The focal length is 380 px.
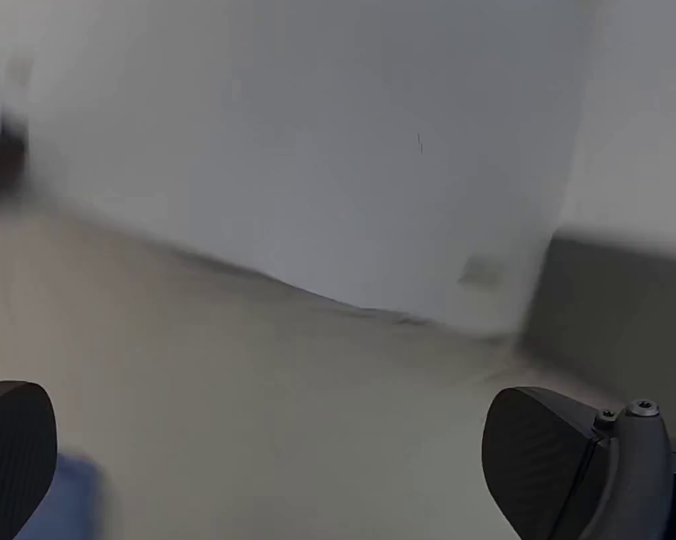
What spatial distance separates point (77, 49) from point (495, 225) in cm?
192.7

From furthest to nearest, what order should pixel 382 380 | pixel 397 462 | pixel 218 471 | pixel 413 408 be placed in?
pixel 382 380 → pixel 413 408 → pixel 397 462 → pixel 218 471

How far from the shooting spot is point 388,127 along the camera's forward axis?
4.323 feet

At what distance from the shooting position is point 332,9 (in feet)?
3.996

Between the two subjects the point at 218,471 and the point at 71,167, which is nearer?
the point at 218,471

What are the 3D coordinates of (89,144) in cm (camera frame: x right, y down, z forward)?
(-103.1, -49.8, 128.9)

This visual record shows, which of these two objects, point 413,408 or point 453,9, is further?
point 453,9

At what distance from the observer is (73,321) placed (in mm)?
695

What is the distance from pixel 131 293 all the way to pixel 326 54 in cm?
107.4

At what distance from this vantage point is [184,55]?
48.50 inches

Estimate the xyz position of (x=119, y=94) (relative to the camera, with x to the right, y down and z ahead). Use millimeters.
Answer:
(-886, -699, 1251)

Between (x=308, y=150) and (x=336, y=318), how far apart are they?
608 mm

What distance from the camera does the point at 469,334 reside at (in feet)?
4.099

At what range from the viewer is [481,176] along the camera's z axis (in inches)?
53.59

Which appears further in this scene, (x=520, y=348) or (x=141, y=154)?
(x=141, y=154)

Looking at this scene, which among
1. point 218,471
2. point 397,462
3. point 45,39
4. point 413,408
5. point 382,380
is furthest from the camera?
point 45,39

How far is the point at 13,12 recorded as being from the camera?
3.642 ft

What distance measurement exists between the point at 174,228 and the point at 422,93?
1.085 m

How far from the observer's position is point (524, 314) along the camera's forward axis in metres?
1.469

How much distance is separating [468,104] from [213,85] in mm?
984

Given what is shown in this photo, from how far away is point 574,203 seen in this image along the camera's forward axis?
133.8cm

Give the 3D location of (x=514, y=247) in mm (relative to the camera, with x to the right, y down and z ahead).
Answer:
(698, -63, 1416)

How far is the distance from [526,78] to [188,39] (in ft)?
4.514
